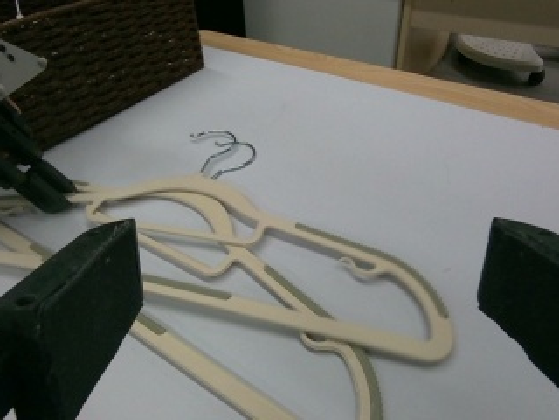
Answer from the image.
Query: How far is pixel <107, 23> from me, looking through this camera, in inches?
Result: That's 16.0 in.
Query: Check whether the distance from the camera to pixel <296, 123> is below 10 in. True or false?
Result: false
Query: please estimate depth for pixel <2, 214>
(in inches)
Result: Maybe 13.2 in.
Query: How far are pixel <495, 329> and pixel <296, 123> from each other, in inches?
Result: Straight line: 10.7 in.
